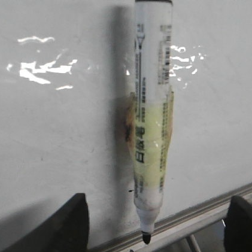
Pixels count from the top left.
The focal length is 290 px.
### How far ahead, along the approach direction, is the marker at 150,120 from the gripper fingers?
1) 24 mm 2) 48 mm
1) 24 mm

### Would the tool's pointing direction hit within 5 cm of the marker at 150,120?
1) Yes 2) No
1) Yes

